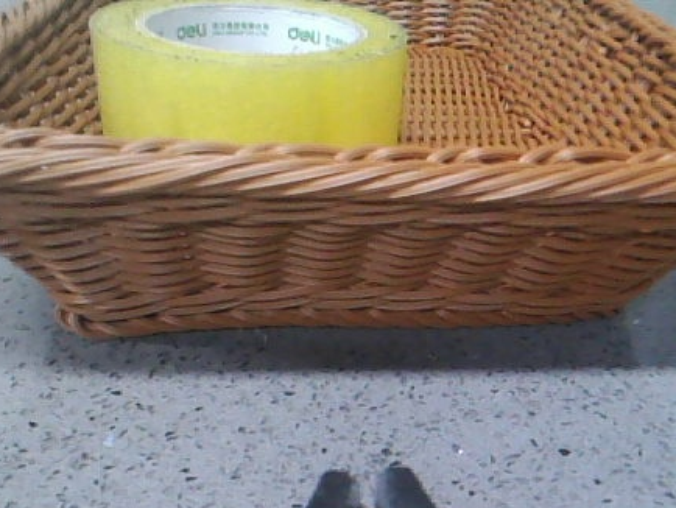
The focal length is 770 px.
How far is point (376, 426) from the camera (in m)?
0.198
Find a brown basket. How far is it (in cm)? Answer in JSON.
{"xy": [580, 148], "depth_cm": 18.0}
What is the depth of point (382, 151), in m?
0.176
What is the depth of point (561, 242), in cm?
19.6
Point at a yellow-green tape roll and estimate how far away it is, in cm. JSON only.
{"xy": [234, 70], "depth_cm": 23.0}
